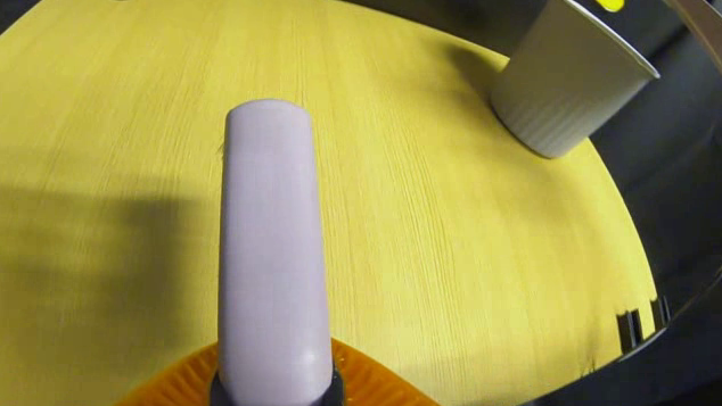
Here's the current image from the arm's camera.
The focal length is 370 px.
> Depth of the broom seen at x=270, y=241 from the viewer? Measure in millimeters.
108
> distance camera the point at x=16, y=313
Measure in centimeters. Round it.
16
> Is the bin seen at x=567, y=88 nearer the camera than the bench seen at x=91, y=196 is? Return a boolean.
false
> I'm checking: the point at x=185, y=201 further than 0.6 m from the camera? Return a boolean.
false
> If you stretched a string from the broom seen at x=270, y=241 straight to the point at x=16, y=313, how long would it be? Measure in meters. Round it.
0.22
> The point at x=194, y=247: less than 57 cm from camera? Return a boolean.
true
